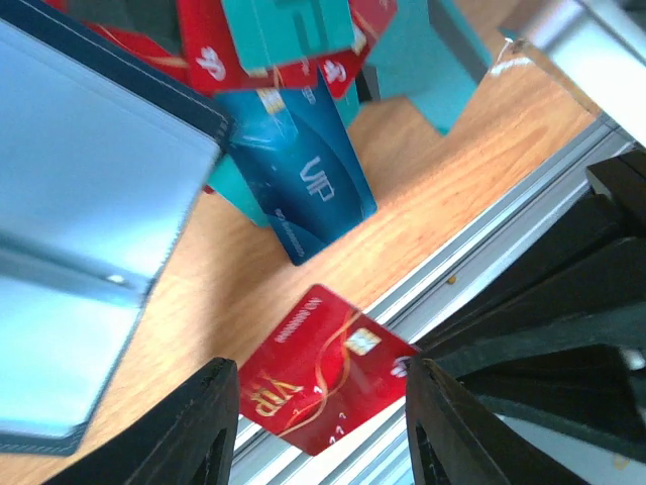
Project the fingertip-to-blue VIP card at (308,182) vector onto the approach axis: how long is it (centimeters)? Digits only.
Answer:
10.7
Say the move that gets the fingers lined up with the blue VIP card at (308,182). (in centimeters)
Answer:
left by 0.8; up by 1.5
